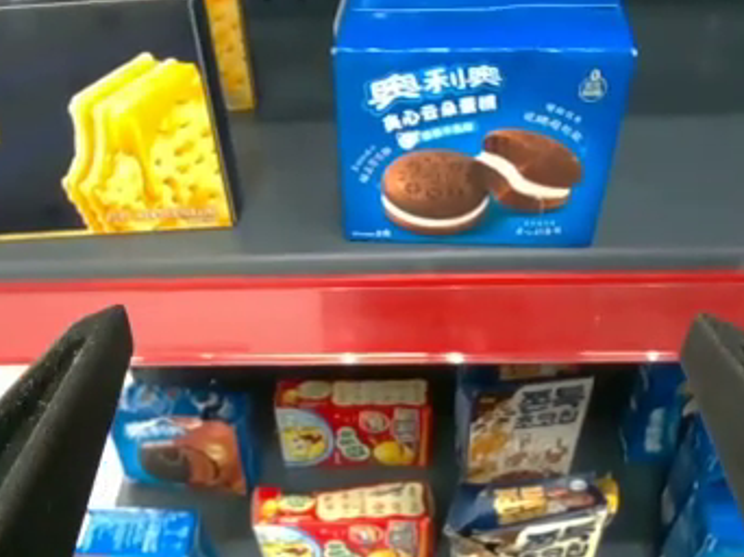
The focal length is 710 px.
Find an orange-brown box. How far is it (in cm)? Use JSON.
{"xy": [353, 421], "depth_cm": 68.4}
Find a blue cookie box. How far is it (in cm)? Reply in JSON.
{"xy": [159, 538], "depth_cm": 57.6}
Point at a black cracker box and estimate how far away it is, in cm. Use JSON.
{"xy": [29, 105], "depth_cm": 29.2}
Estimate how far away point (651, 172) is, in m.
0.347
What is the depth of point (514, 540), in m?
0.515
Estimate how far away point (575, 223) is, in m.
0.301
